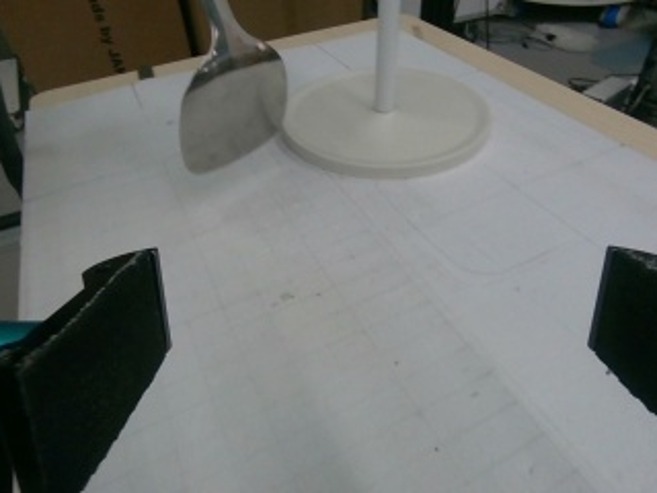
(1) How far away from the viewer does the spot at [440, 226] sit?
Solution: 33.3 cm.
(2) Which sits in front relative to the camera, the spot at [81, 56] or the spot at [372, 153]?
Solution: The spot at [372, 153].
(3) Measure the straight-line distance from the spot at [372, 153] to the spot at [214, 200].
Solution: 14.2 cm.
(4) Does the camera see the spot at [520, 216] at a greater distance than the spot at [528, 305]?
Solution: Yes.
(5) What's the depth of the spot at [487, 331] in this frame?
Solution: 26.4 cm.
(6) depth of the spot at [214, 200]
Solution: 37.3 cm.
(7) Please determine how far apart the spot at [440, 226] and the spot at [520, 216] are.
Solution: 6.3 cm.
